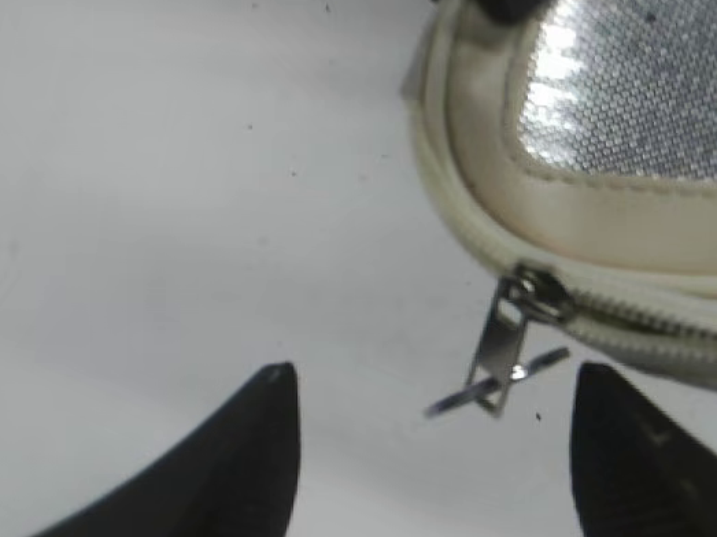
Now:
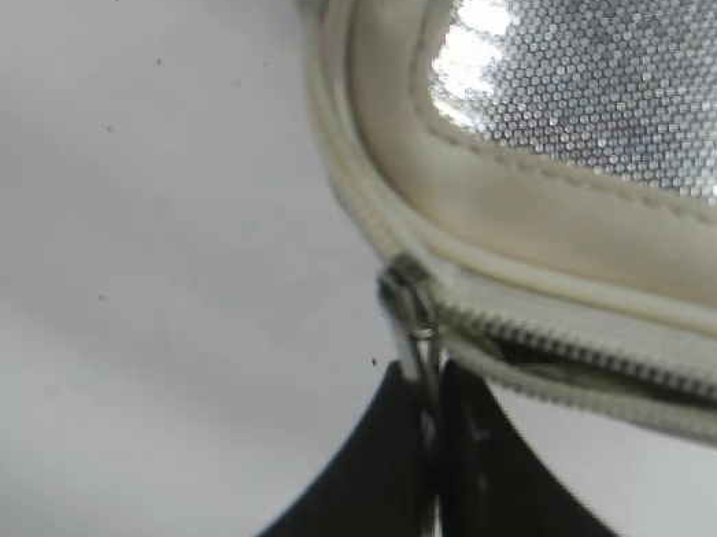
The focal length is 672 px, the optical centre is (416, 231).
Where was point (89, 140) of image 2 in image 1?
[250, 253]
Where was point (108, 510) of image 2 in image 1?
out of view
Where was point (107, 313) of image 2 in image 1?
hidden
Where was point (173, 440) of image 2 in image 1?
[359, 514]
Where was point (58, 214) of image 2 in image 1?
[234, 322]
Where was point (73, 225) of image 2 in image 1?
[247, 329]
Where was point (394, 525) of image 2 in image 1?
on the gripper
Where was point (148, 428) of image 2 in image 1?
[336, 505]
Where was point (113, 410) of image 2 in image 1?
[303, 492]
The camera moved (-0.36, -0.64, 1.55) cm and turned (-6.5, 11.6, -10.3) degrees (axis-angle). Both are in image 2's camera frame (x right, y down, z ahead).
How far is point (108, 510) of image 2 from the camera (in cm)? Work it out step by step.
In image 1: out of view, so can't triangulate
Estimated depth ≈ 25.7 cm
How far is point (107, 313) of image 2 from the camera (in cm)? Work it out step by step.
In image 1: hidden, so can't triangulate
Estimated depth ≈ 26.1 cm
